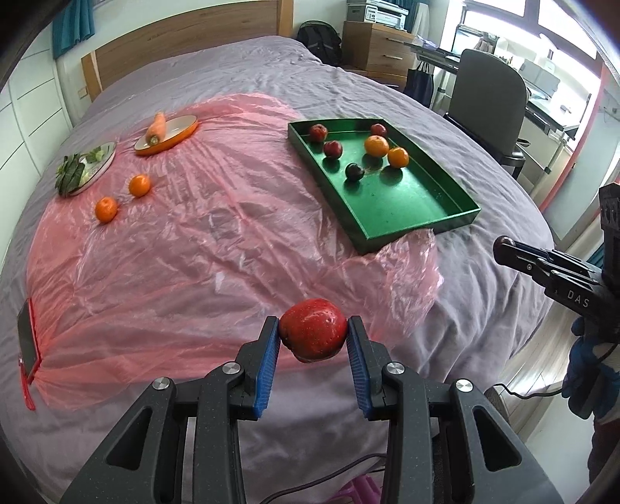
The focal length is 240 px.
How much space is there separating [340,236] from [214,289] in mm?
152

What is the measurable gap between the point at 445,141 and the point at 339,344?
0.56 m

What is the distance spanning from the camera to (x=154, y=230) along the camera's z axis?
27.4cm

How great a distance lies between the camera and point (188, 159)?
35.4cm

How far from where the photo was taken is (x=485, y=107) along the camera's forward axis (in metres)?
0.69

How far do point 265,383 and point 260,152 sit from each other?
0.36 metres

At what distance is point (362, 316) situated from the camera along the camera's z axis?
0.23 meters

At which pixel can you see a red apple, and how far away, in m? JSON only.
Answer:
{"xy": [313, 333], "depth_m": 0.101}

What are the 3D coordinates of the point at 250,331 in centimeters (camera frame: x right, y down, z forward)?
(-5.7, 6.5, 21.2)

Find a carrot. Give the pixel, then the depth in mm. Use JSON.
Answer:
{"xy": [157, 128], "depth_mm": 389}

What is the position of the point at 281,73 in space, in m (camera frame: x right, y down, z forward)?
(-0.123, -0.787, 0.756)

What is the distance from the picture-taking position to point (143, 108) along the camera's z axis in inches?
22.45

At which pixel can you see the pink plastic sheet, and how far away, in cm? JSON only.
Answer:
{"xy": [194, 240], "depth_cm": 26.4}

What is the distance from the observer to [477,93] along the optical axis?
682mm

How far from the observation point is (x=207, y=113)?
1.539 feet

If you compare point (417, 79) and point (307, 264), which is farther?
point (417, 79)

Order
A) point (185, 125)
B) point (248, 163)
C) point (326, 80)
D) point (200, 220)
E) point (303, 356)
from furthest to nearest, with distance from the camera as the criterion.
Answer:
point (326, 80), point (185, 125), point (248, 163), point (200, 220), point (303, 356)

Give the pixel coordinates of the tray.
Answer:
(410, 226)

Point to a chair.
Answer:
[488, 97]

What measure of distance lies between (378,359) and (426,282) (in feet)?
0.51

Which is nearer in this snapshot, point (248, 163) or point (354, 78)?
point (248, 163)

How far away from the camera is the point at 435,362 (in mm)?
208

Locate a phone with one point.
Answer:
(25, 341)
